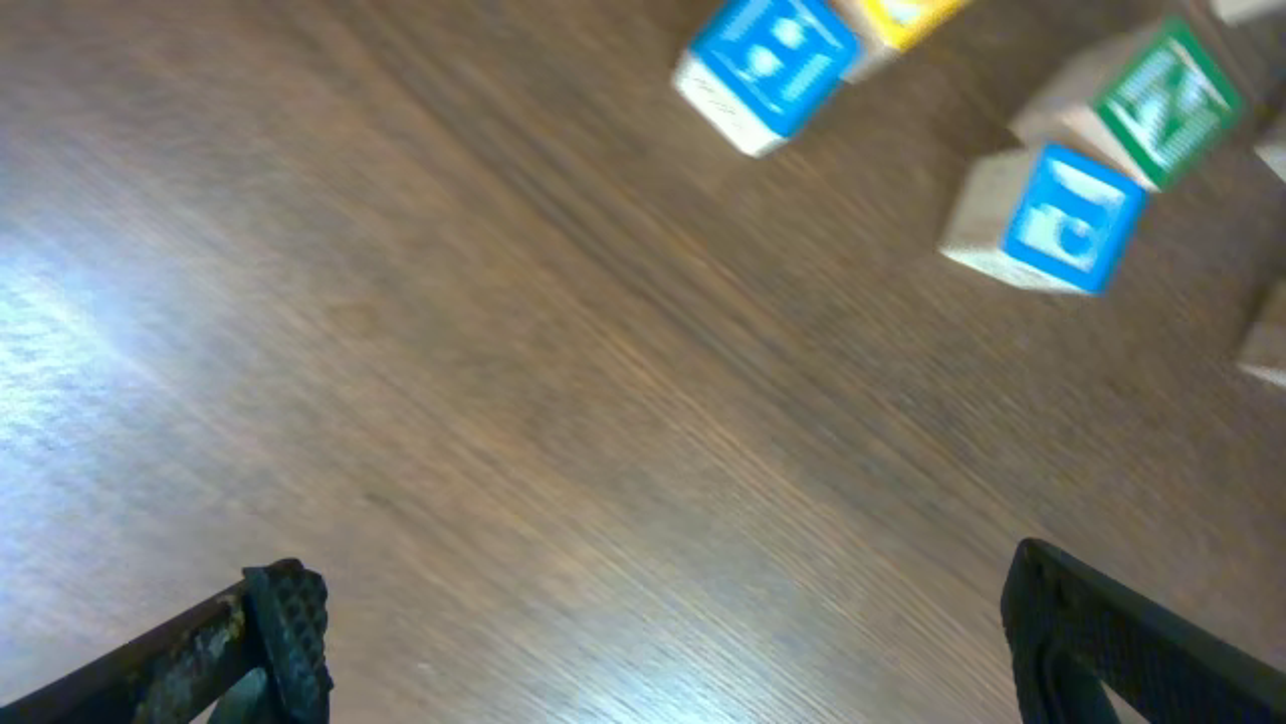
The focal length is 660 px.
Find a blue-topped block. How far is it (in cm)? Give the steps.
Location: (1047, 208)
Opposite edges: (967, 185), (1122, 251)
Size in pixels = sqrt((1122 - 967)**2 + (251 - 185)**2) = 168 px
Actual size ~ 4.3 cm
Distance = focal length * actual size / size in pixels = 660 * 4.3 / 168 = 16.9 cm
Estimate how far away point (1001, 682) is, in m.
0.221
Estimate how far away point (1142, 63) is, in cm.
16.2
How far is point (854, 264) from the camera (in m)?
0.195
